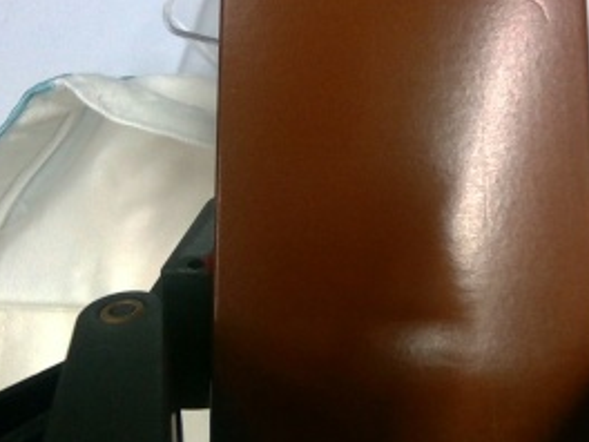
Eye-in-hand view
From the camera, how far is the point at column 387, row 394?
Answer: ~2.7 in.
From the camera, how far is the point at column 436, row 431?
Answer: ~2.7 in.
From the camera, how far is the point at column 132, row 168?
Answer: ~9.7 in.
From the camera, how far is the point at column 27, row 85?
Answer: ~12.4 in.
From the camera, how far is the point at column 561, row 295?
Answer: ~2.7 in.
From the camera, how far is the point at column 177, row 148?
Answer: ~9.2 in.
